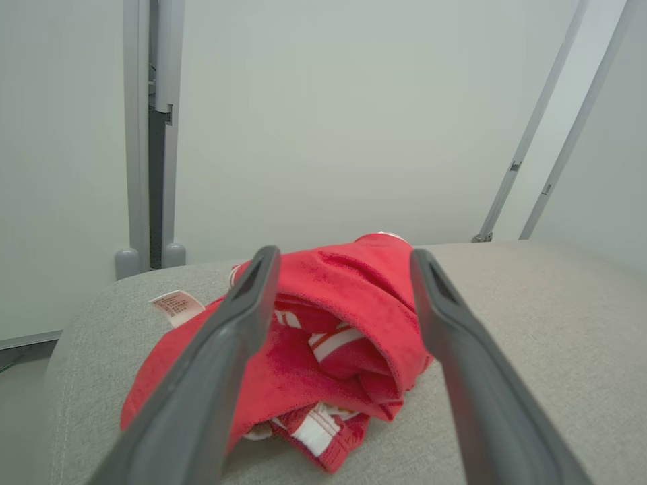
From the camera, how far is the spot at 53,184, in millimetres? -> I'd estimate 518 millimetres.
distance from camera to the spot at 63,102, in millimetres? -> Roughly 475 millimetres from the viewpoint.
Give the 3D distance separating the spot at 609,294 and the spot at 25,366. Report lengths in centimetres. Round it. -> ~109 centimetres
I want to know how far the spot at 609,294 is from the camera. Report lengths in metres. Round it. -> It's roughly 0.55 metres from the lens.
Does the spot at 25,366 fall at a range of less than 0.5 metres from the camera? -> No.
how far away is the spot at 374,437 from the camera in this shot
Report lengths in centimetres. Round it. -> 24 centimetres from the camera.
